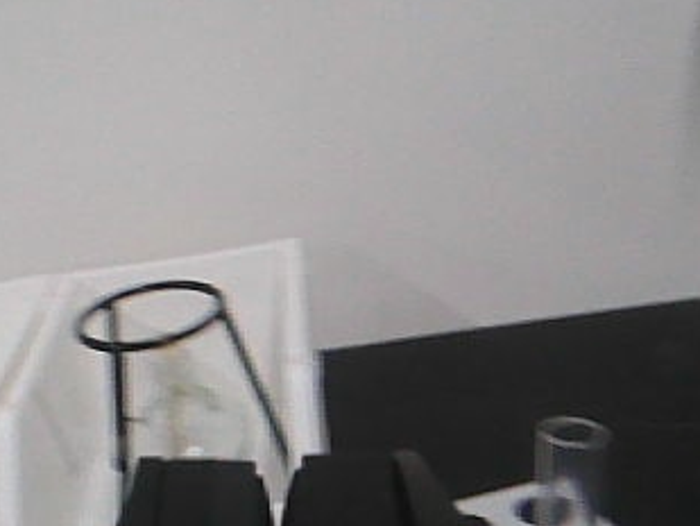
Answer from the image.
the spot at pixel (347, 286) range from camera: 795 millimetres.
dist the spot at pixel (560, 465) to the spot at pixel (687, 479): 292 millimetres.
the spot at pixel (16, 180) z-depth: 749 millimetres.
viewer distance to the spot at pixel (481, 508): 461 millimetres.
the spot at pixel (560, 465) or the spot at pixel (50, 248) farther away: The spot at pixel (50, 248).
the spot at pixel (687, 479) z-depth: 621 millimetres.
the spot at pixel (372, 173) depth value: 764 millimetres.
